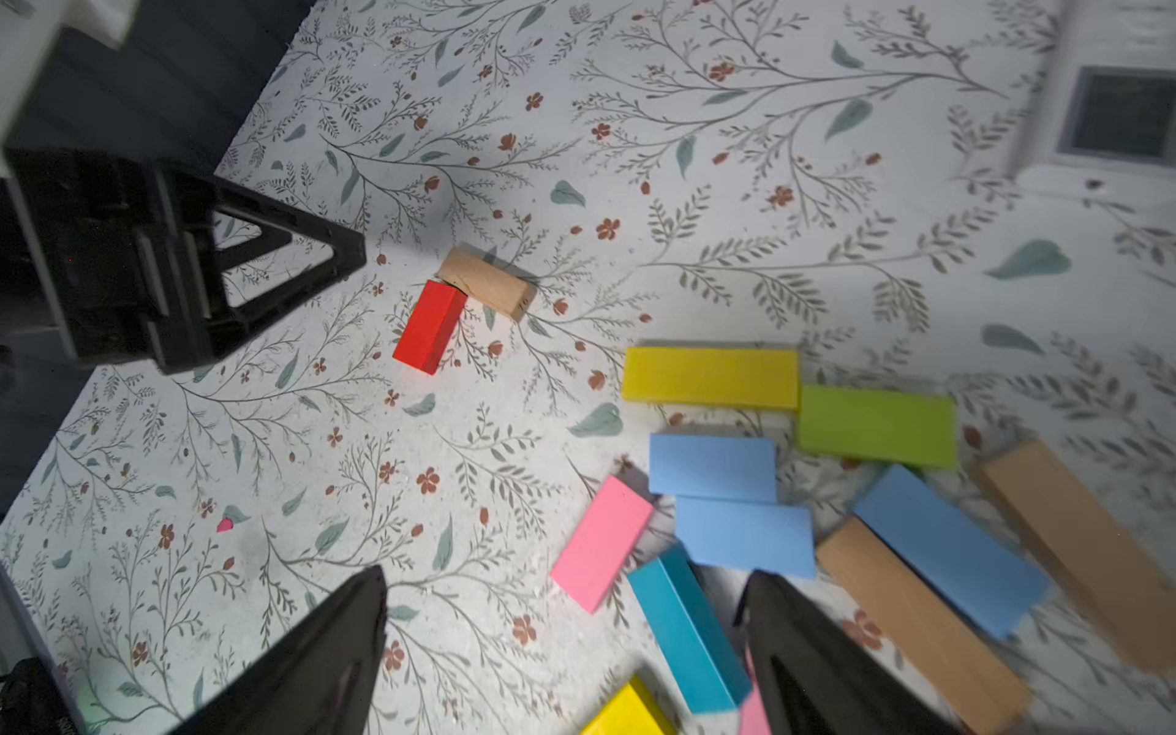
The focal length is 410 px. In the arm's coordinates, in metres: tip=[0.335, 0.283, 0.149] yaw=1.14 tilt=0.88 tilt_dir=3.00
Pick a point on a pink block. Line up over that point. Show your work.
Pink block: pixel (601, 542)
Going straight down, the gripper lands at: (647, 563)
Error right in the image ≈ -0.024 m
Error up in the image ≈ 0.008 m
Image right, in the arm's axes = (cos(yaw), sin(yaw)) = (cos(1.14), sin(1.14)) = (0.418, 0.909)
Image up, in the arm's axes = (-sin(yaw), cos(yaw)) = (-0.909, 0.418)
Move = error right × image right + error up × image up = -0.024 × (0.418, 0.909) + 0.008 × (-0.909, 0.418) = (-0.017, -0.018) m
Goal = tip + move = (0.335, 0.283) + (-0.017, -0.018) = (0.318, 0.265) m
Distance to move = √((-0.017)² + (-0.018)²) = 0.025 m
Lined up before the move (within 0.02 m)? 0.025 ≥ 0.02, so no
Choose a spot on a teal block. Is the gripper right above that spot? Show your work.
Teal block: pixel (688, 636)
Going straight down, the gripper lands at: (647, 563)
Error right in the image ≈ 0.017 m
Error up in the image ≈ -0.026 m
Image right, in the arm's axes = (cos(yaw), sin(yaw)) = (cos(1.14), sin(1.14)) = (0.418, 0.909)
Image up, in the arm's axes = (-sin(yaw), cos(yaw)) = (-0.909, 0.418)
Move = error right × image right + error up × image up = 0.017 × (0.418, 0.909) + (-0.026) × (-0.909, 0.418) = (0.031, 0.005) m
Goal = tip + move = (0.335, 0.283) + (0.031, 0.005) = (0.366, 0.288) m
Distance to move = √(0.031² + 0.005²) = 0.031 m
Lined up (within 0.02 m)? 0.031 ≥ 0.02, so no
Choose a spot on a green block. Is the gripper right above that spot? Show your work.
Green block: pixel (876, 427)
Going straight down, the gripper lands at: (647, 563)
Error right in the image ≈ 0.107 m
Error up in the image ≈ 0.056 m
Image right, in the arm's axes = (cos(yaw), sin(yaw)) = (cos(1.14), sin(1.14)) = (0.418, 0.909)
Image up, in the arm's axes = (-sin(yaw), cos(yaw)) = (-0.909, 0.418)
Move = error right × image right + error up × image up = 0.107 × (0.418, 0.909) + 0.056 × (-0.909, 0.418) = (-0.006, 0.121) m
Goal = tip + move = (0.335, 0.283) + (-0.006, 0.121) = (0.329, 0.404) m
Distance to move = √((-0.006)² + 0.121²) = 0.121 m
Lined up (within 0.02 m)? 0.121 ≥ 0.02, so no
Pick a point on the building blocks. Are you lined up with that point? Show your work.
Building blocks: pixel (732, 528)
Going straight down, the gripper lands at: (647, 563)
Error right in the image ≈ 0.041 m
Error up in the image ≈ 0.014 m
Image right, in the arm's axes = (cos(yaw), sin(yaw)) = (cos(1.14), sin(1.14)) = (0.418, 0.909)
Image up, in the arm's axes = (-sin(yaw), cos(yaw)) = (-0.909, 0.418)
Move = error right × image right + error up × image up = 0.041 × (0.418, 0.909) + 0.014 × (-0.909, 0.418) = (0.004, 0.043) m
Goal = tip + move = (0.335, 0.283) + (0.004, 0.043) = (0.339, 0.326) m
Distance to move = √(0.004² + 0.043²) = 0.043 m
Lined up (within 0.02 m)? 0.043 ≥ 0.02, so no
